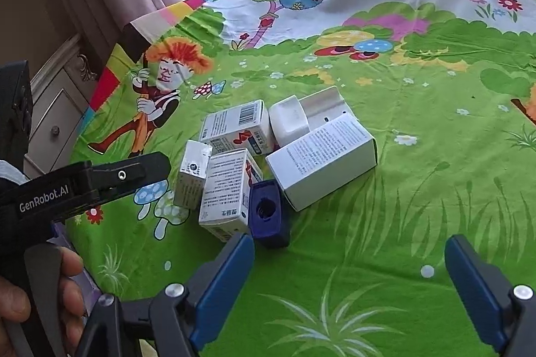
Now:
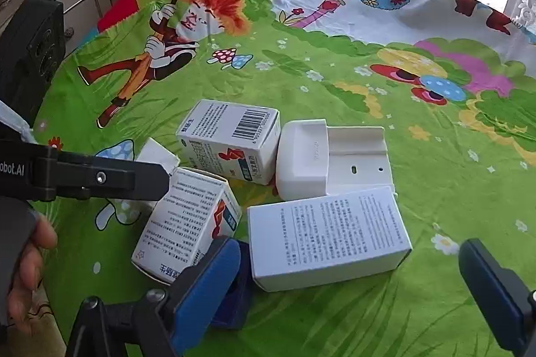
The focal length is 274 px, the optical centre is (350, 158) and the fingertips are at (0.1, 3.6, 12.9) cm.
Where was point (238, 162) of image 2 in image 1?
[248, 141]
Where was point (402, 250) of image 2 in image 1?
[368, 141]
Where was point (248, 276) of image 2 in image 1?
[281, 198]
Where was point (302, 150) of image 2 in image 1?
[287, 117]
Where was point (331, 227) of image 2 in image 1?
[320, 145]
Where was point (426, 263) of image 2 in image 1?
[396, 154]
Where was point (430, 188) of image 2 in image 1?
[383, 111]
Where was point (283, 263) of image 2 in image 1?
[298, 175]
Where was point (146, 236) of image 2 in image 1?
[205, 202]
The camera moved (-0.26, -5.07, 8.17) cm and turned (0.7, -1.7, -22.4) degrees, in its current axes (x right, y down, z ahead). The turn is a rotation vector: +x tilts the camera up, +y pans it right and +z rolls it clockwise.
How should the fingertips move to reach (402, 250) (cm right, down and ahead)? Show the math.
Match in image 1: (368, 141)
Lens distortion: small
Corrected for the turn = (368, 141) rotated by (-0.7, 1.7, 22.4) degrees = (380, 154)
Shift in y = 154 - 250 = -96 px
Pixels from centre = 154 - 158 = -4 px
Depth = (focal length * move down - pixels from centre * move ahead) / shift = (274 * (-5.07) - (-4) * 8.17) / (-96) = (-1389.18 - (-32.68)) / (-96) = -1356.5 / (-96) = 14.1 cm
Right of the camera: about 2.9 cm
Down from the camera: about 5.0 cm
Offset = (right, down, depth) - fingertips = (2.9, 5.0, 14.1) - (0.1, 3.6, 12.9) = (2.8, 1.4, 1.2) cm
Is that point where the fingertips would close? maybe
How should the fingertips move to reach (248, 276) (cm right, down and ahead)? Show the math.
Match in image 1: (281, 198)
Lens distortion: too large to triangulate
Depth by eye: about 12.9 cm
Right of the camera: about -5.4 cm
Down from the camera: about 6.3 cm
Offset = (right, down, depth) - fingertips = (-5.4, 6.3, 12.9) - (0.1, 3.6, 12.9) = (-5.5, 2.7, 0.0) cm
Is that point where the fingertips would close? no
